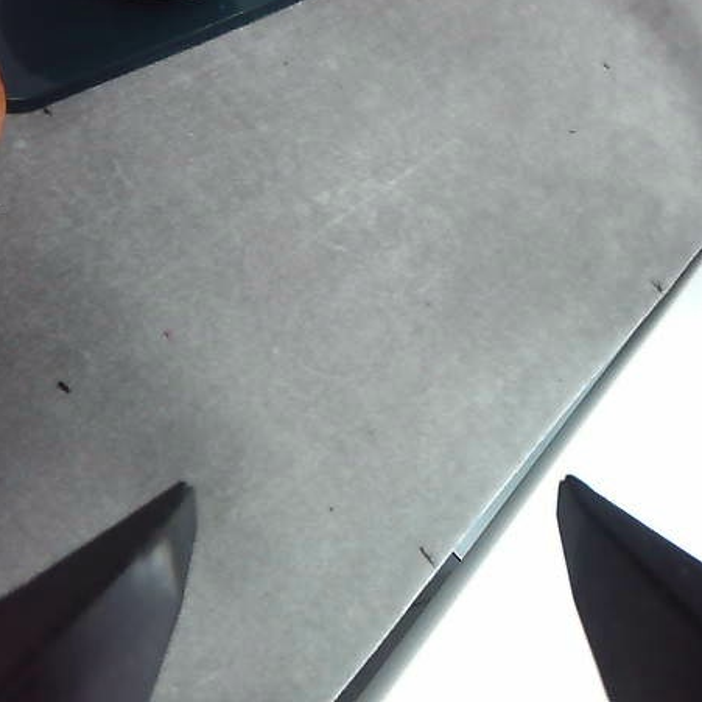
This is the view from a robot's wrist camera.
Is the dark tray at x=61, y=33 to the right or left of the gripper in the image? left
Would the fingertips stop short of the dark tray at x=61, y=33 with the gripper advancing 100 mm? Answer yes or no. yes
